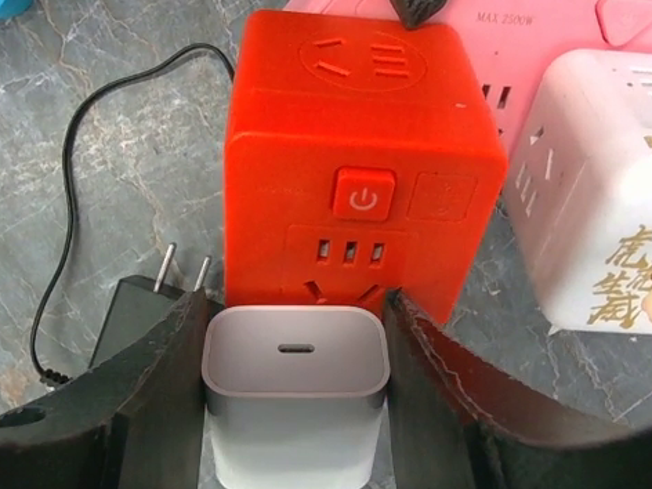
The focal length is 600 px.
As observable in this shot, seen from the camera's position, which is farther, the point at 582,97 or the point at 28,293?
the point at 28,293

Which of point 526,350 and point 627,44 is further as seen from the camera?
point 526,350

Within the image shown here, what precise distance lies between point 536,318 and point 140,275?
5.73 inches

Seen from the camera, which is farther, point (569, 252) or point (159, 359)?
point (569, 252)

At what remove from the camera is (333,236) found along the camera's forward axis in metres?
0.134

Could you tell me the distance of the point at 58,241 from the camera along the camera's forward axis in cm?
20.9

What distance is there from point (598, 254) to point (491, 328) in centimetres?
8.6

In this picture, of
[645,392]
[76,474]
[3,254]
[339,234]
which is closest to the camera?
[76,474]

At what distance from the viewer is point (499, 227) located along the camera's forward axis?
0.222 meters

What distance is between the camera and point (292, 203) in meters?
0.128

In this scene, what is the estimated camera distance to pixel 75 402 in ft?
0.261

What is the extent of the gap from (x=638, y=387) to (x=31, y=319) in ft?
0.737

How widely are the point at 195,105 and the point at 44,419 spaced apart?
6.22 inches

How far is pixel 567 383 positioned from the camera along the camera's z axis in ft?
0.740

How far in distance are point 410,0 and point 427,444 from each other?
103 millimetres

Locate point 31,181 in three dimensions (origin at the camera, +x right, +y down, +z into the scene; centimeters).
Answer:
(-10.5, -2.2, 20.7)

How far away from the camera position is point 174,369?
9.9 cm

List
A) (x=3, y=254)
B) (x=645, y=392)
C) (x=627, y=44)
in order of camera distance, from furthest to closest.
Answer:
(x=645, y=392) > (x=3, y=254) > (x=627, y=44)

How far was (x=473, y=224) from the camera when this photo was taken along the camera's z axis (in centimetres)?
13.4

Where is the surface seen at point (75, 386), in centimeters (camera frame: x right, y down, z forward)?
(-3.7, 2.1, 8.8)

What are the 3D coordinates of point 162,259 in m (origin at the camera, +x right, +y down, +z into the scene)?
(-0.059, 0.005, 0.212)

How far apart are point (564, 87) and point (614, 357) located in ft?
0.392

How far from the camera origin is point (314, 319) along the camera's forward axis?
5.54 inches
